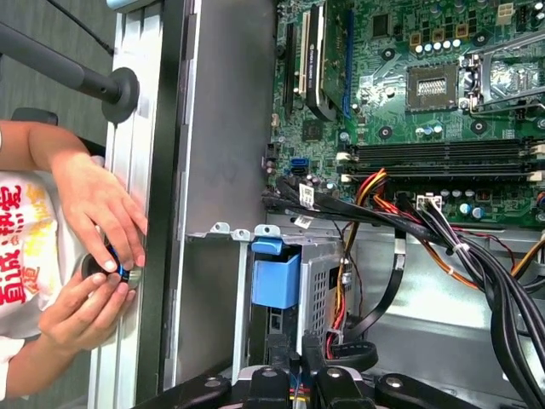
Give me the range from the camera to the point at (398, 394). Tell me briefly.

It's 9.8 cm away.

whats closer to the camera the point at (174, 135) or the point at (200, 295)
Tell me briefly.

It looks like the point at (174, 135) is nearer.

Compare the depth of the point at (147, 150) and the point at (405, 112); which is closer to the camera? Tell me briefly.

Closer: the point at (405, 112)

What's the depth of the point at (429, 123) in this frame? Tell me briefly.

About 29.4 cm.

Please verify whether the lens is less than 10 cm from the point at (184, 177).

No

